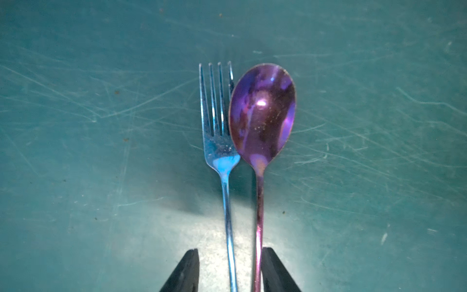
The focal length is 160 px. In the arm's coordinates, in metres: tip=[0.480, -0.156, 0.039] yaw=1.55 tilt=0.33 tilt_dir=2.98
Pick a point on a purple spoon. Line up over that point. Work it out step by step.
Purple spoon: at (261, 112)
Where the gripper would land: (229, 225)
Error right in the picture ≈ 0.018 m
Error up in the picture ≈ 0.073 m
Picture right, in the arm's axes = (cos(yaw), sin(yaw)) = (cos(1.55), sin(1.55)) = (0.021, 1.000)
Picture up, in the arm's axes = (-sin(yaw), cos(yaw)) = (-1.000, 0.021)
Move = error right · picture right + error up · picture up = 0.018 · (0.021, 1.000) + 0.073 · (-1.000, 0.021) = (-0.073, 0.020) m
Target = tip + move = (0.480, -0.156) + (-0.073, 0.020) = (0.407, -0.136) m
Length of the move = √((-0.073)² + 0.020²) = 0.076 m
Lined up already (within 0.02 m)? 0.076 ≥ 0.02, so no
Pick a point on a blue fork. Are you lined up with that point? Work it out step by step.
Blue fork: at (221, 155)
Where the gripper would land: (229, 225)
Error right in the picture ≈ -0.005 m
Error up in the picture ≈ 0.048 m
Picture right, in the arm's axes = (cos(yaw), sin(yaw)) = (cos(1.55), sin(1.55)) = (0.021, 1.000)
Picture up, in the arm's axes = (-sin(yaw), cos(yaw)) = (-1.000, 0.021)
Move = error right · picture right + error up · picture up = -0.005 · (0.021, 1.000) + 0.048 · (-1.000, 0.021) = (-0.048, -0.004) m
Target = tip + move = (0.480, -0.156) + (-0.048, -0.004) = (0.432, -0.160) m
Length of the move = √((-0.048)² + (-0.004)²) = 0.048 m
Lined up (within 0.02 m)? 0.048 ≥ 0.02, so no
